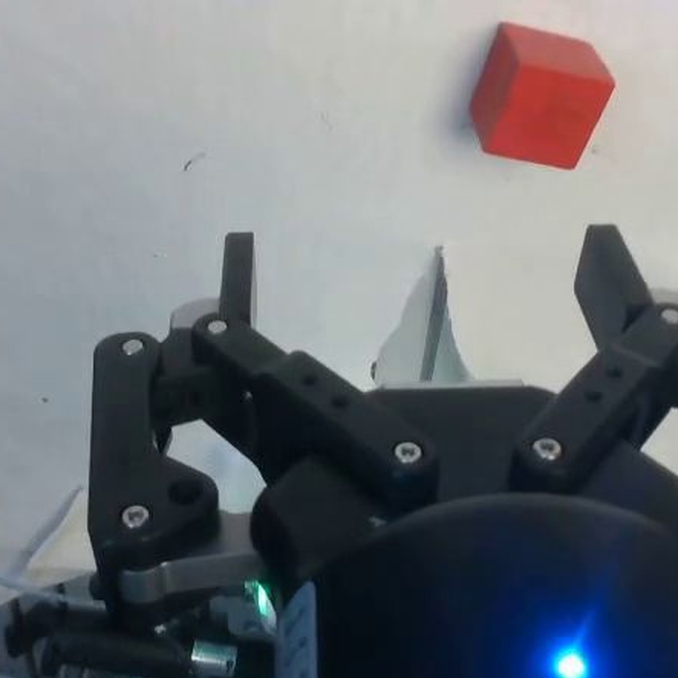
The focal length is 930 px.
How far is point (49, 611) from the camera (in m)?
0.80
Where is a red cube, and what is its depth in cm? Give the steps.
Pixel: (544, 88)
Edges: (477, 82), (602, 112)
Apparent size = √((602 − 477)² + (112 − 82)²) = 129 px
Real size ≈ 6.8 cm
Depth = focal length × real size / apparent size = 930 × 6.8 / 129 = 49.0 cm
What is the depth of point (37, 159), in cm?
51.8
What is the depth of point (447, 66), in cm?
49.0
